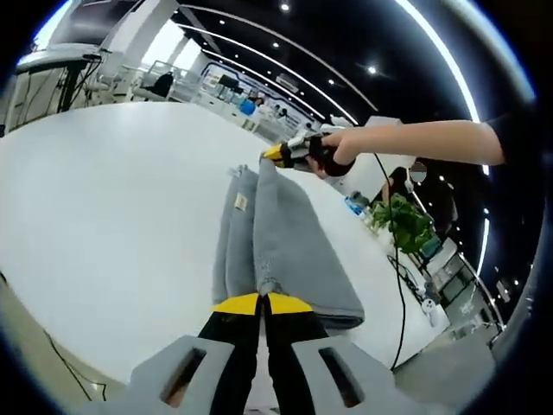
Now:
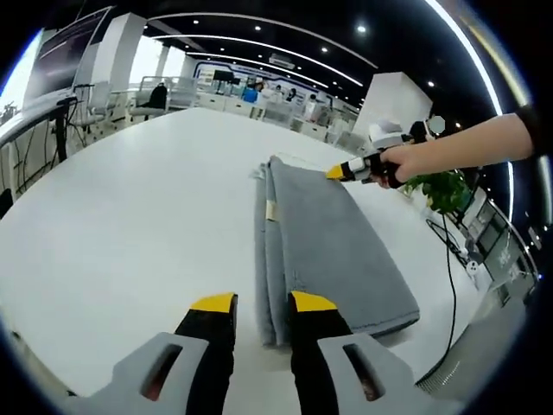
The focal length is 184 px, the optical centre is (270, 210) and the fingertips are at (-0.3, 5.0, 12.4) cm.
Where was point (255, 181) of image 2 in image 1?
[231, 177]
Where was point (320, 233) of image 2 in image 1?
[284, 231]
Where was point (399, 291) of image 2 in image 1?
[345, 292]
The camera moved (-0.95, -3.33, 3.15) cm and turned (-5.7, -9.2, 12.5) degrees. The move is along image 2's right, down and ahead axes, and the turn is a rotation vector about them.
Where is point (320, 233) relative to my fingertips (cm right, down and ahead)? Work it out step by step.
Match in image 1: (284, 231)
Lens distortion: small
Without the rotation = (284, 231) rotated by (5.7, 9.2, -12.5) degrees = (316, 206)
Disparity in y = 206 - 233 = -27 px
Pixels from centre = 206 - 210 = -4 px
Depth = (focal length · move down - pixels from centre · move ahead) / disparity = (184 · (-3.33) - (-4) · 3.15) / (-27) = (-612.72 - (-12.6)) / (-27) = -600.12 / (-27) = 22.2 cm
Right of the camera ≈ 6.3 cm
Down from the camera ≈ 2.9 cm
From the fingertips = (right, down, depth) - fingertips = (6.3, 2.9, 22.2) - (-0.3, 5.0, 12.4) = (6.6, -2.1, 9.8) cm
Would closing now pinch that exact spot? no
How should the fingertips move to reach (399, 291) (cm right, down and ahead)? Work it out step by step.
Match in image 1: (345, 292)
Lens distortion: too large to triangulate
Depth by eye ≈ 15.4 cm
Right of the camera ≈ 14.6 cm
Down from the camera ≈ 9.2 cm
From the fingertips = (right, down, depth) - fingertips = (14.6, 9.2, 15.4) - (-0.3, 5.0, 12.4) = (14.9, 4.2, 3.0) cm
Would closing now pinch that exact spot? no
